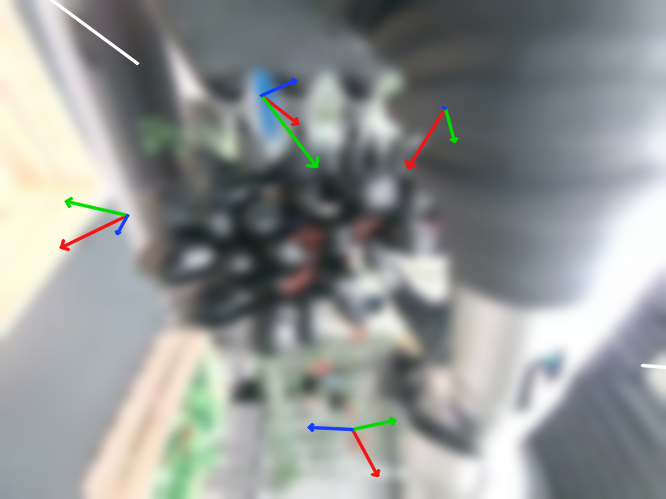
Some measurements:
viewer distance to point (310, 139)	14 centimetres
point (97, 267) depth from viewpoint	59 centimetres
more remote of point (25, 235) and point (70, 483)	point (70, 483)
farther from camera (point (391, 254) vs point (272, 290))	point (391, 254)
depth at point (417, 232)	20 centimetres
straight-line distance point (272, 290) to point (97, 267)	60 centimetres
